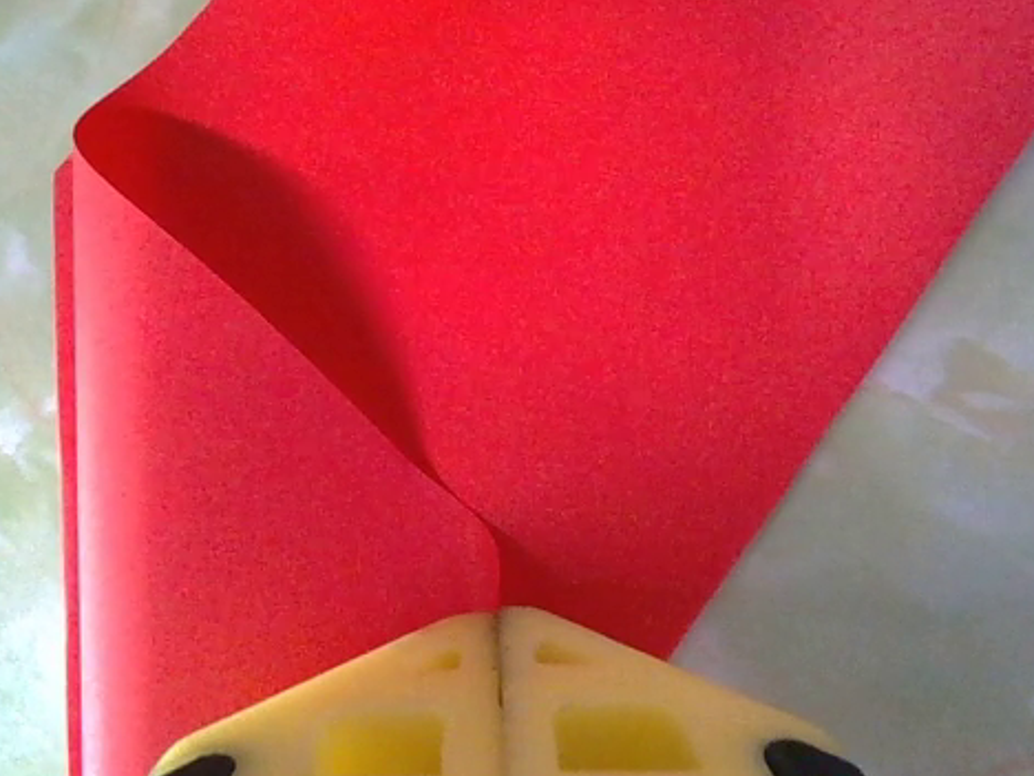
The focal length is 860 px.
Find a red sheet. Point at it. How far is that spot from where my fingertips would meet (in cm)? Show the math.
Where the fingertips would meet: at (497, 652), depth: about 9.3 cm
Red sheet: at (478, 292), depth: about 10.4 cm
Ahead = object depth - fingertip depth = 10.4 - 9.3 = 1.1 cm
Right of the fingertips: about -0.2 cm
Down from the fingertips: about -3.9 cm
Straight-line distance = sqrt(ahead^2 + right^2 + down^2) = sqrt(1.1^2 + (-0.2)^2 + (-3.9)^2) = 4.1 cm
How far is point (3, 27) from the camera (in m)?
0.13
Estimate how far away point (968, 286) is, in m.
0.09
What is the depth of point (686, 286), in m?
0.10
